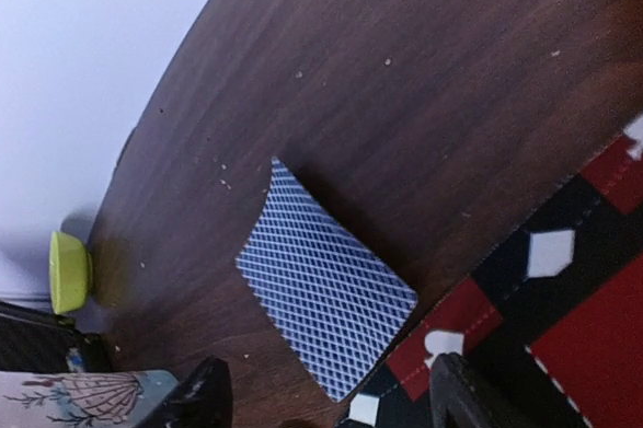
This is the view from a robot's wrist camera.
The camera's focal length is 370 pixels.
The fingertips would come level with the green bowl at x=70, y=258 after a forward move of 24.4cm.
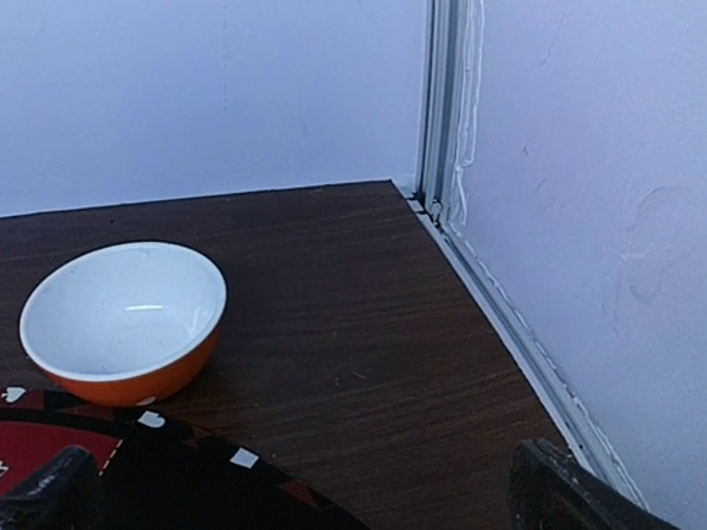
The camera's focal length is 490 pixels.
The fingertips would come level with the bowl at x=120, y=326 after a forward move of 17.0cm.
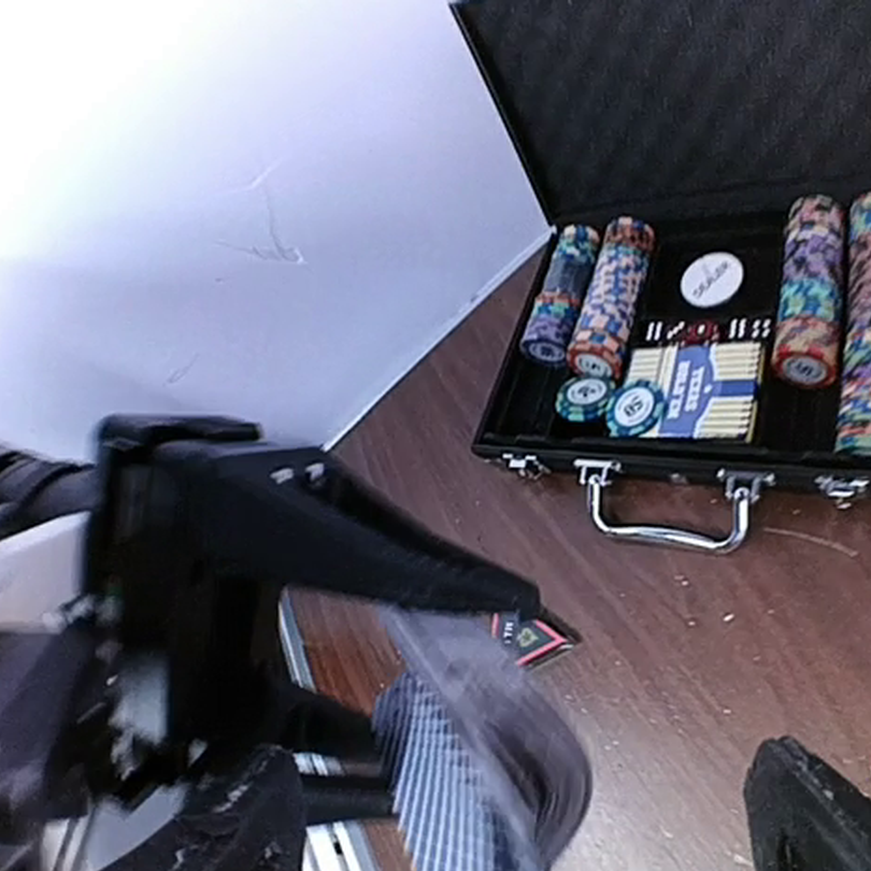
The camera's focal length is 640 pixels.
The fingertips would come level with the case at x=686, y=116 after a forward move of 38.9cm.
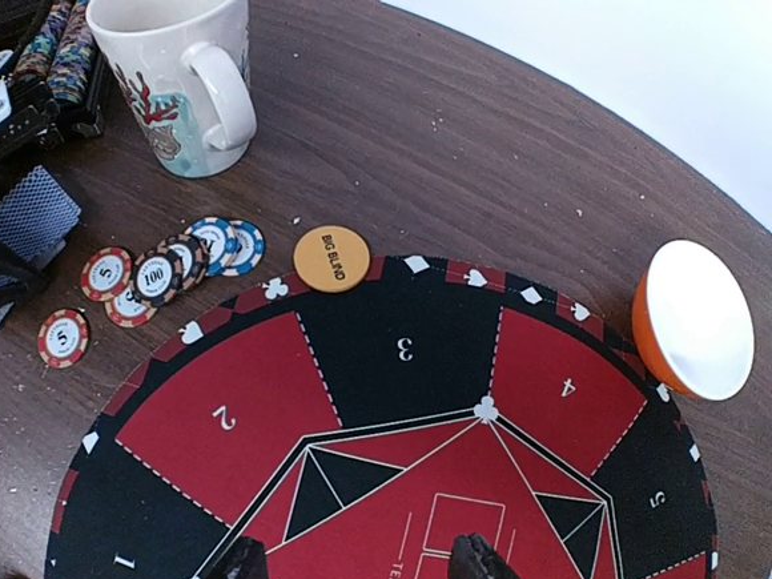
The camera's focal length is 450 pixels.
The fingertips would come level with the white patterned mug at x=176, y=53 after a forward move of 16.5cm.
